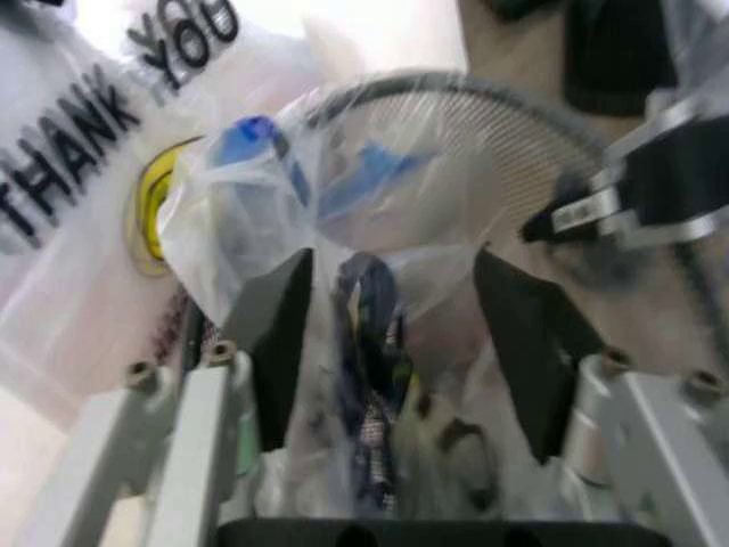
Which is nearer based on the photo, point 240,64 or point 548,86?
point 240,64

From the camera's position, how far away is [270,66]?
0.341m

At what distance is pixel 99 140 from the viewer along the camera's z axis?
0.308 m

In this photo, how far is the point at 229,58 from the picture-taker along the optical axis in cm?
32.6

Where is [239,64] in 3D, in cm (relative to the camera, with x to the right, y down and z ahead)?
(-10.9, -14.2, 33.0)

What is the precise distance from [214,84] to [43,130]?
5.07 inches

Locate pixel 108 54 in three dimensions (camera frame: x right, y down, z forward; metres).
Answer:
(-0.203, -0.133, 0.294)

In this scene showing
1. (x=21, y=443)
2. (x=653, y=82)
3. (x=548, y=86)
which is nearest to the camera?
(x=21, y=443)

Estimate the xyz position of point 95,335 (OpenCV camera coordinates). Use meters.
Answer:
(-0.216, 0.036, 0.297)

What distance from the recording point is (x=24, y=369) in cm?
25.6

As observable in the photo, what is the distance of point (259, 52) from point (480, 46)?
2.834 ft

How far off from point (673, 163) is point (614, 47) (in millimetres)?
601

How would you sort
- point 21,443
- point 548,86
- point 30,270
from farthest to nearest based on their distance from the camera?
point 548,86 → point 21,443 → point 30,270

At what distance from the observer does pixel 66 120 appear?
0.940ft

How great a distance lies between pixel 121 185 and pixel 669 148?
37.8 cm

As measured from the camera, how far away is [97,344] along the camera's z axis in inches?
11.74

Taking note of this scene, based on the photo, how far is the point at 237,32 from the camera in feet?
1.047

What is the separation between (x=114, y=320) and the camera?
311 mm

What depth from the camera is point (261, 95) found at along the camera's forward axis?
1.144ft

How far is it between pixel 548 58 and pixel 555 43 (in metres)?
0.041

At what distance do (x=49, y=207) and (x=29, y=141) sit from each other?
0.036 metres

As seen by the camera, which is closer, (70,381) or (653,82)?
(70,381)

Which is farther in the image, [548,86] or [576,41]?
[548,86]
